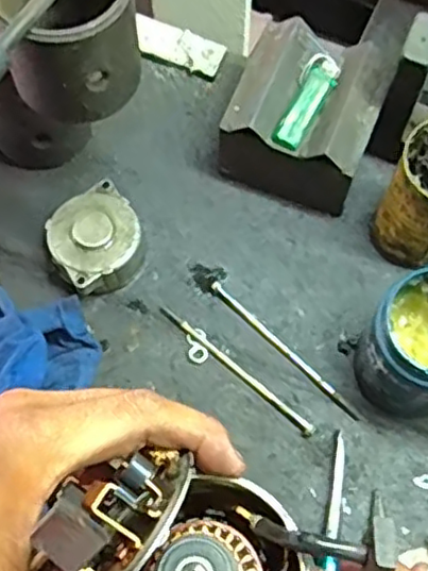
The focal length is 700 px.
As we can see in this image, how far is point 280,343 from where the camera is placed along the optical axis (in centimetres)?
59.4

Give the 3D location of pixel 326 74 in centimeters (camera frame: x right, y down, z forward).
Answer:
(9.5, -17.5, 60.5)

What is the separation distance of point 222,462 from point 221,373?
0.326 metres

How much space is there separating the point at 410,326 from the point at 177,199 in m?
0.242

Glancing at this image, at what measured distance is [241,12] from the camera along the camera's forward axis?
86.3cm

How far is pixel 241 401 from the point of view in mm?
580

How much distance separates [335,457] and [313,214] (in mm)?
229

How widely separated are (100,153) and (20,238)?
110 mm

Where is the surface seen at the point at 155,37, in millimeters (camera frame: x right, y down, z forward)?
(-56, -240, 715)

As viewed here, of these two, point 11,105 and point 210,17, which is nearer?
point 11,105

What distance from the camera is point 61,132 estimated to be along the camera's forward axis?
0.627 meters

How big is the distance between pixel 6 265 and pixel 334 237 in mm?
299

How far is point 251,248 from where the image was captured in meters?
0.638

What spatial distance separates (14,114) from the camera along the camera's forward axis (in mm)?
599

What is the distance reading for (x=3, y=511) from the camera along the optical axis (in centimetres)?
23.3

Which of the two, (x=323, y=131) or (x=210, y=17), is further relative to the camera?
(x=210, y=17)

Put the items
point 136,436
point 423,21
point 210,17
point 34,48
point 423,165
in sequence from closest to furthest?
1. point 136,436
2. point 34,48
3. point 423,21
4. point 423,165
5. point 210,17

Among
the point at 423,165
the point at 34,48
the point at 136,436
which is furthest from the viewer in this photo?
the point at 423,165

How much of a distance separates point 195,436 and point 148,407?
22 mm

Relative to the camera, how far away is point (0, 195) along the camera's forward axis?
668mm

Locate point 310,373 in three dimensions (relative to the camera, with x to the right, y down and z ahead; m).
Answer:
(0.082, 0.076, 0.584)

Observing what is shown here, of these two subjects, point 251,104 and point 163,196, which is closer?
point 251,104

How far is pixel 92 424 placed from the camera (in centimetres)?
24.4
